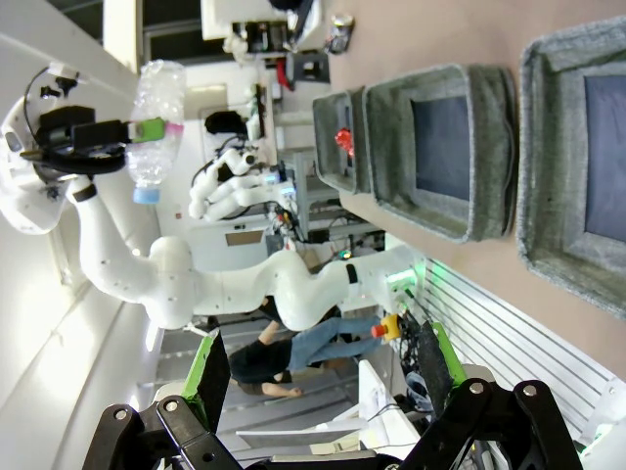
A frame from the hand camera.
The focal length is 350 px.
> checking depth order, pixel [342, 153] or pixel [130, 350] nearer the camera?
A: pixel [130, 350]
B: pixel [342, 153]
B
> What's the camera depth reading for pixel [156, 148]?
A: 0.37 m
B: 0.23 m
A
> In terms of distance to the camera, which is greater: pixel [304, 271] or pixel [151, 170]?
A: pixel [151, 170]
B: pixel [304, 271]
B
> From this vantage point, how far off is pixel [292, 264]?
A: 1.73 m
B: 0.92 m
B
